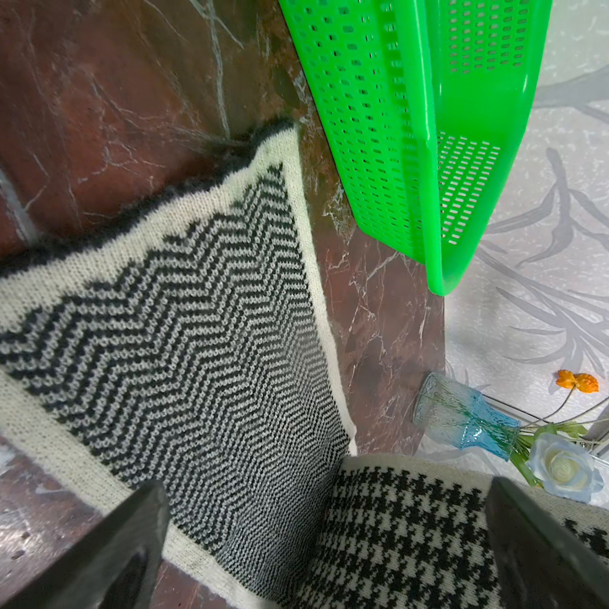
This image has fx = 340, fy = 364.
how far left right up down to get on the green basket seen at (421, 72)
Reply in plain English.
Move 0.040 metres right and 0.104 metres up.
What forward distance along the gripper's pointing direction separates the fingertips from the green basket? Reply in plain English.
Still 0.106 metres.
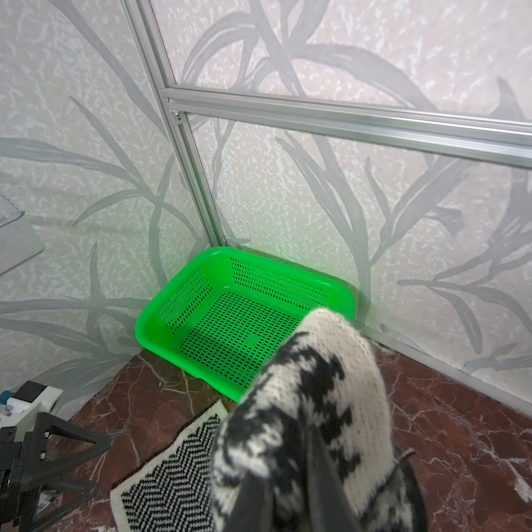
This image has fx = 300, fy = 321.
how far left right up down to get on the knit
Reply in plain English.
Move 0.008 metres right and 0.021 metres up.
